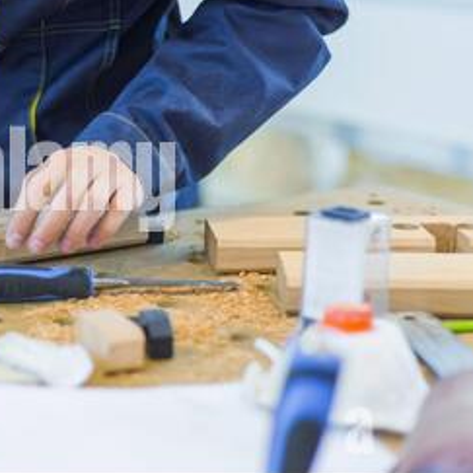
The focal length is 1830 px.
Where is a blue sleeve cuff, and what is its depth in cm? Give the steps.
Pixel: (137, 150)
Edges: (94, 119), (176, 181)
Size in pixels = √((176 - 94)² + (181 - 119)²) = 103 px
Physical size ≈ 8.2 cm
Distance = focal length × physical size / size in pixels = 1830 × 8.2 / 103 = 145.7 cm
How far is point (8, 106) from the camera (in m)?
1.580
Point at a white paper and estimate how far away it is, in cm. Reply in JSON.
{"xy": [94, 435], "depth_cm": 112.1}
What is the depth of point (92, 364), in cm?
121.5
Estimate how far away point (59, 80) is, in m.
1.581
